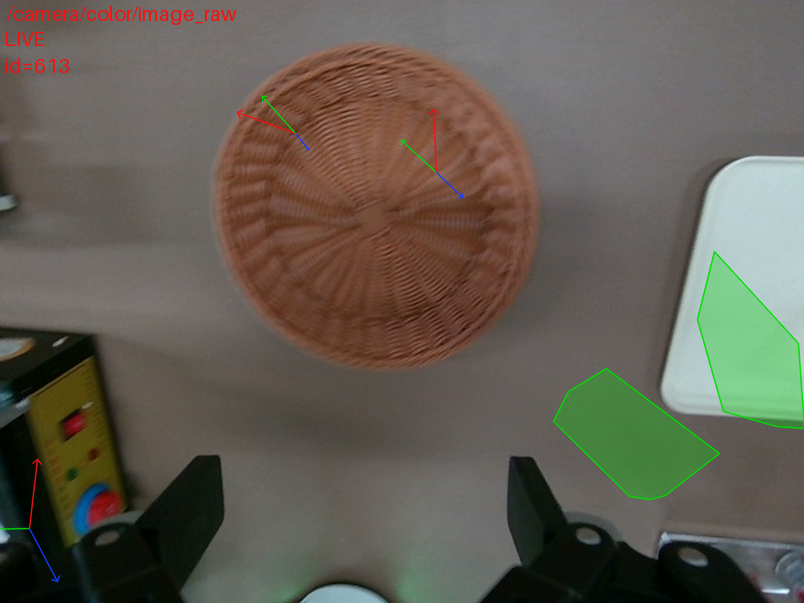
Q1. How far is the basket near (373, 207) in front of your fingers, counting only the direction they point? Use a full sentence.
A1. Projected onto the approach axis, the distance from the fingertips to the basket near (373, 207) comes to 33.6 centimeters.

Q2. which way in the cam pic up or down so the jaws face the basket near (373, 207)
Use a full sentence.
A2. Per the wrist feed, pointing the jaws at the basket near (373, 207) needs a move up.

